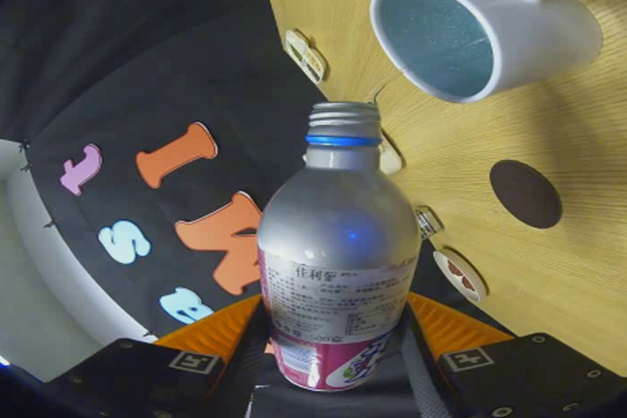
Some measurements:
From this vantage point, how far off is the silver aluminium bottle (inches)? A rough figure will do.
4 inches from the camera.
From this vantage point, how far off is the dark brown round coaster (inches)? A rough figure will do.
11 inches from the camera.
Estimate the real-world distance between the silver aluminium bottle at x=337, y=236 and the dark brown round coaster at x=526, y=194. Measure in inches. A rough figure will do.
About 12 inches apart.
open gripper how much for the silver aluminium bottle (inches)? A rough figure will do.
2 inches, roughly.
